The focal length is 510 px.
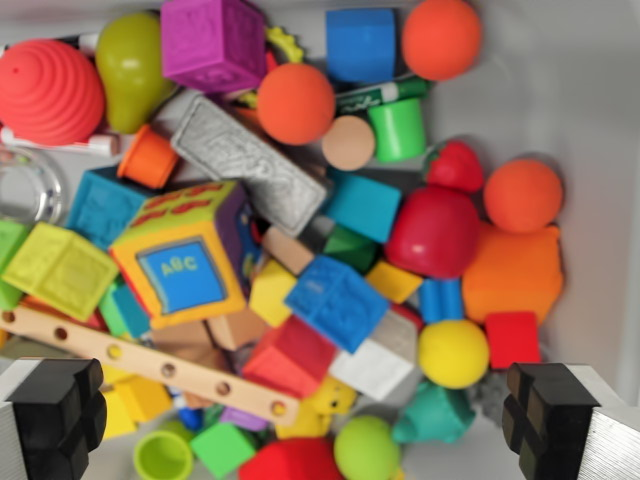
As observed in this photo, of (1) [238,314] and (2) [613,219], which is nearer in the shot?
(2) [613,219]

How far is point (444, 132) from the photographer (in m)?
0.450

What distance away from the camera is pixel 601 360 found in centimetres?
39.9

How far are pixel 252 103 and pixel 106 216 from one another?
15.2 centimetres

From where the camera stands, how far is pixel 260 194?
0.402m

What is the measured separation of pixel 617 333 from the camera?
37.8cm

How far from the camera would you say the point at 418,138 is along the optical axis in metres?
0.414

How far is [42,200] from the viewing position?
0.446 meters

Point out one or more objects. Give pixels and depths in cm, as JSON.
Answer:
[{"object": "round red toy", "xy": [435, 232], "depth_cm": 39.7}, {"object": "yellow ball", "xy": [453, 353], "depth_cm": 43.6}, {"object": "teal rubber toy", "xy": [435, 415], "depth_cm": 45.5}, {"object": "grey plastic bin", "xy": [590, 120], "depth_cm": 39.2}, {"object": "silver grey block", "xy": [250, 165], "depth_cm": 39.7}, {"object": "small green ball", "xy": [367, 447], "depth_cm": 46.5}]

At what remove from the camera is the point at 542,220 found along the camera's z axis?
41.5cm

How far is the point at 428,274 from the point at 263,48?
8.81 inches

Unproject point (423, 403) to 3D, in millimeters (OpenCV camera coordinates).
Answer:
(87, 148, 466)

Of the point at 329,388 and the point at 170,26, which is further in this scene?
the point at 329,388

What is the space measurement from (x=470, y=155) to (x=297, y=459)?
12.13 inches

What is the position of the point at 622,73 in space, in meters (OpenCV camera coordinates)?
(0.203, -0.116, 0.352)

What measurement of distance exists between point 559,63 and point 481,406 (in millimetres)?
309

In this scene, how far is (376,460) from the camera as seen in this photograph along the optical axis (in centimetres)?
46.4

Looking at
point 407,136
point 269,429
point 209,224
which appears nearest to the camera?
point 209,224
